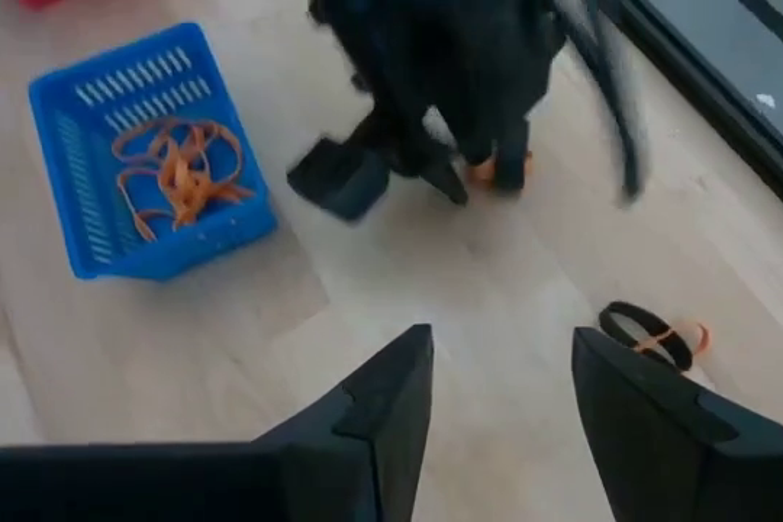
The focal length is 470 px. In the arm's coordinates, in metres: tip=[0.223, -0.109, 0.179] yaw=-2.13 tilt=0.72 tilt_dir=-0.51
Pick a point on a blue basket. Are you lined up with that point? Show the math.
Blue basket: at (151, 80)
Going straight down, the gripper lands at: (492, 407)
Gap right in the picture ≈ -0.236 m
Gap up in the picture ≈ 0.219 m
Picture right, in the arm's axes = (cos(yaw), sin(yaw)) = (cos(-2.13), sin(-2.13)) = (-0.531, -0.848)
Picture up, in the arm's axes = (-sin(yaw), cos(yaw)) = (0.848, -0.531)
Move = gap right × picture right + gap up × picture up = -0.236 × (-0.531, -0.848) + 0.219 × (0.848, -0.531) = (0.311, 0.084) m
Goal = tip + move = (0.223, -0.109) + (0.311, 0.084) = (0.534, -0.025) m
Distance to move = √(0.311² + 0.084²) = 0.322 m
Lined up (within 0.02 m)? 0.322 ≥ 0.02, so no
